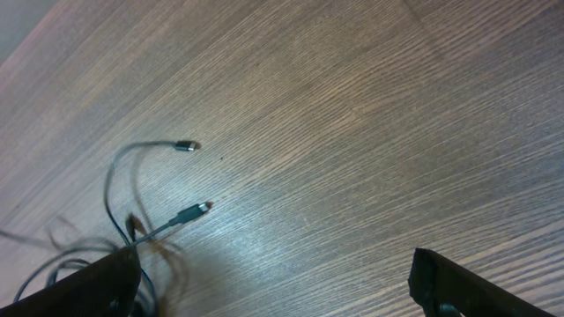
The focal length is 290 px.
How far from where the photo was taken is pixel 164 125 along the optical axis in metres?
0.306

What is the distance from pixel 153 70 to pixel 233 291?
0.817ft

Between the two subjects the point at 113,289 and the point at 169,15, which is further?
the point at 169,15

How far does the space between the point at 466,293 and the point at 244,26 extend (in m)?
0.277

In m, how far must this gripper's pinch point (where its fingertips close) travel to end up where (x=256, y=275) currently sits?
0.170

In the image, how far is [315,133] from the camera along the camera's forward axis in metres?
0.241

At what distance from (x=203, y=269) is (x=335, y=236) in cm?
13.2

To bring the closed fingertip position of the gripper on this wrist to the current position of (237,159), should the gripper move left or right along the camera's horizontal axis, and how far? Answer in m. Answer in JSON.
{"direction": "left", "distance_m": 0.039}

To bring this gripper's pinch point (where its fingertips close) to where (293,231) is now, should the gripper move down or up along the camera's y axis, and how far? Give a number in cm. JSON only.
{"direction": "down", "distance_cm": 2.7}

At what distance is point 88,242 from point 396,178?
34.6cm

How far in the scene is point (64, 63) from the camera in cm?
38.5

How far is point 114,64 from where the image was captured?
347 millimetres

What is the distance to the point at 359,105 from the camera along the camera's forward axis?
22.9 cm

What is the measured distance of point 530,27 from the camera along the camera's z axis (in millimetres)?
191

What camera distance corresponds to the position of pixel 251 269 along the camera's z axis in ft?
0.826

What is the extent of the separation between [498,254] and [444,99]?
0.366ft

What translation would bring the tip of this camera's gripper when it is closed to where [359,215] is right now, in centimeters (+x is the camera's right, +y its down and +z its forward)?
(6.3, 1.0, 12.7)

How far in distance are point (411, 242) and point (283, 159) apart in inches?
4.67

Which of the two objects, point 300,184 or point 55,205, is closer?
point 300,184

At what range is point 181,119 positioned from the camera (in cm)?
29.8

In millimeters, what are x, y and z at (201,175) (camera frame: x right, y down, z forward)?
(-77, 18, 282)

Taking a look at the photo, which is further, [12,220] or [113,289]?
[12,220]

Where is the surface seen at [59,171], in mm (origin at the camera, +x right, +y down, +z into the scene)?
(-286, 18, 368)

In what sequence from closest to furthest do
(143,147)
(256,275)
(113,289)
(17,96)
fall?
(113,289) → (256,275) → (143,147) → (17,96)

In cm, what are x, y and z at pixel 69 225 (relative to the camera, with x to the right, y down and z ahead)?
(-26.0, 8.4, 35.0)

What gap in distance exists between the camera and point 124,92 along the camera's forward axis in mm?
335

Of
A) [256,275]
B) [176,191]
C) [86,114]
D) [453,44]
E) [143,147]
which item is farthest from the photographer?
[86,114]
